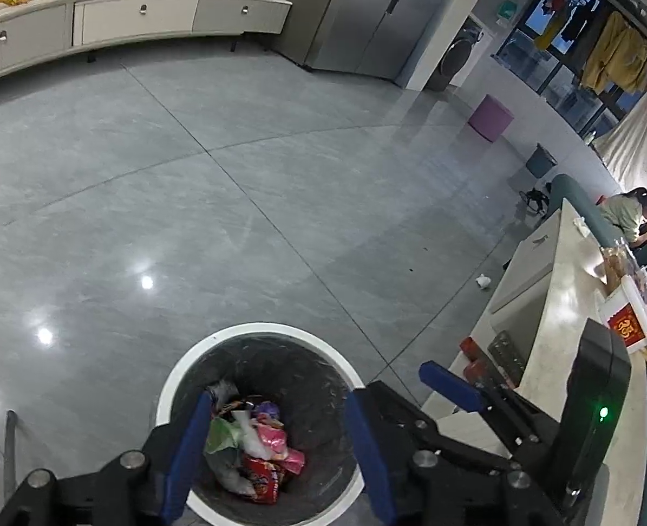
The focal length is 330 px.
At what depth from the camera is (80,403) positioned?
16.68 inches

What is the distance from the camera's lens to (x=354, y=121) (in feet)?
4.937

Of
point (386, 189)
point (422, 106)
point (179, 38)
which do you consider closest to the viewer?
point (386, 189)

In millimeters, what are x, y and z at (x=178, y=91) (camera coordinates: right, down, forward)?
(-558, -730, 1136)

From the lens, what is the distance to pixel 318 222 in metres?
0.943

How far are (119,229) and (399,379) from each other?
75.2cm

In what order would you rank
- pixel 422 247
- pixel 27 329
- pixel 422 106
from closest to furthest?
pixel 27 329, pixel 422 247, pixel 422 106

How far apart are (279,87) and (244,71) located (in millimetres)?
220

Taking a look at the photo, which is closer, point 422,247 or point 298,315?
point 298,315

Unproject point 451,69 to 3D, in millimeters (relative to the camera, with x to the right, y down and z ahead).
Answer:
(1296, -1912, 2661)

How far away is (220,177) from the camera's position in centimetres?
89.9

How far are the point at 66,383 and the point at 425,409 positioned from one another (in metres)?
0.670

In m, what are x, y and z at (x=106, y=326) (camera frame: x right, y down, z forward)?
(-0.415, 0.112, 0.528)

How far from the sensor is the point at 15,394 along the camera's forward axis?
36.5cm

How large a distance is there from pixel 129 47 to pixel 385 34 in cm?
153.1

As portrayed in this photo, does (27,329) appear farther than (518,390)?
Yes

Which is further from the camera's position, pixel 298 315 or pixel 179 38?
pixel 179 38

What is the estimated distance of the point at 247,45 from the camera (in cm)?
174.9

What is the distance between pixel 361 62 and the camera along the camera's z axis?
1887 millimetres

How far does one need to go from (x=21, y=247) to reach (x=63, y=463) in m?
0.501

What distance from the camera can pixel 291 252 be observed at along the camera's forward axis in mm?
834

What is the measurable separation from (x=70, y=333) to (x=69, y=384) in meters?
0.104

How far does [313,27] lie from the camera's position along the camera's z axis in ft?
5.072
